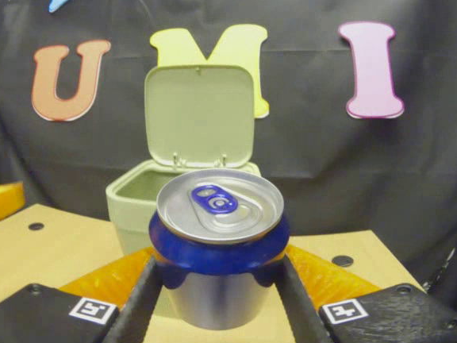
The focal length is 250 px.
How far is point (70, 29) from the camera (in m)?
0.68
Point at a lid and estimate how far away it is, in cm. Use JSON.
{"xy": [200, 95], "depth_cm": 41.9}
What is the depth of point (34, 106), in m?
0.68
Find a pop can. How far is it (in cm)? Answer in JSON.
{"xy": [217, 224], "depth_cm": 9.4}
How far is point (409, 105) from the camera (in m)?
0.54
